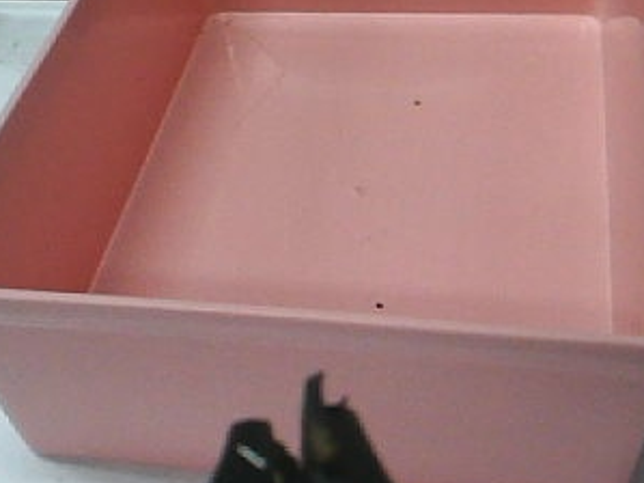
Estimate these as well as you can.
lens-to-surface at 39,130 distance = 411 millimeters
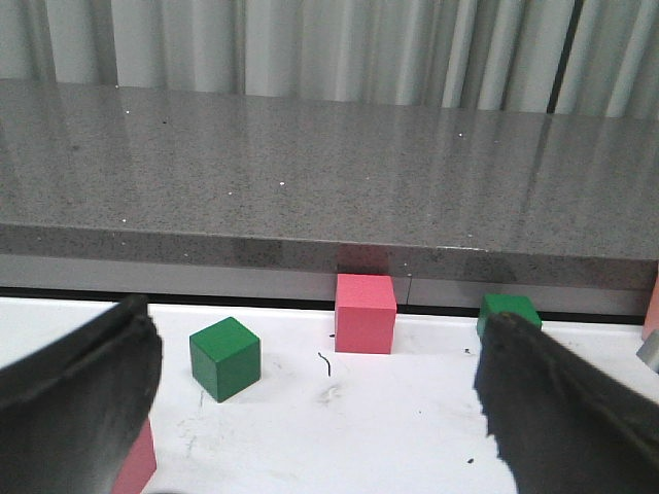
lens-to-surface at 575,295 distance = 587 millimeters
